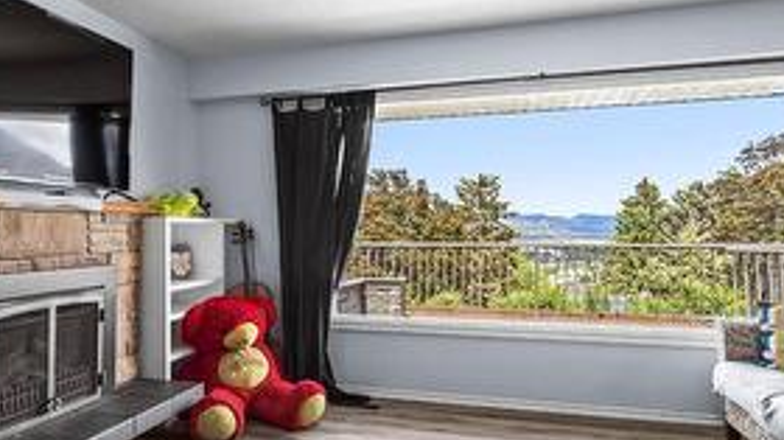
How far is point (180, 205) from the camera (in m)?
3.491
